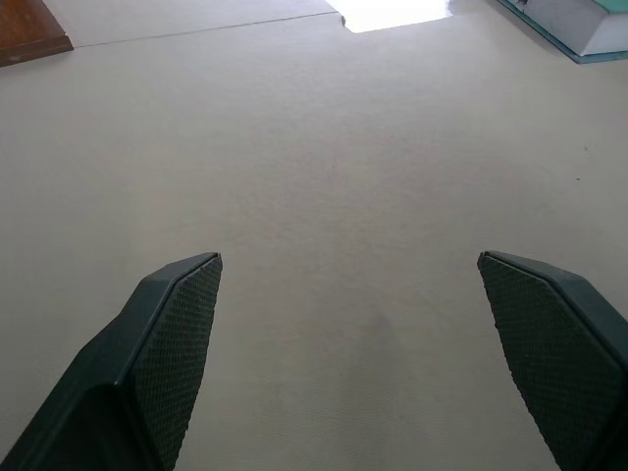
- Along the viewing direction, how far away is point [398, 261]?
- Point [398, 261] is at a depth of 5.6 inches.
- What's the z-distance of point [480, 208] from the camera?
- Point [480, 208] is at a depth of 6.3 inches.
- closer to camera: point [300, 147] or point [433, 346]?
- For point [300, 147] versus point [433, 346], closer to the camera is point [433, 346].
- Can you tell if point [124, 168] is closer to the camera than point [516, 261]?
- no
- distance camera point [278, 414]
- The distance from the camera to point [278, 414] is 4.1 inches.
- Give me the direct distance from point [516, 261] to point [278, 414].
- Taking depth into account, point [516, 261] and point [278, 414] are 2.9 inches apart.
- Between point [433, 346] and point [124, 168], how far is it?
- The Euclidean distance from point [124, 168] to point [433, 346] measures 5.4 inches.
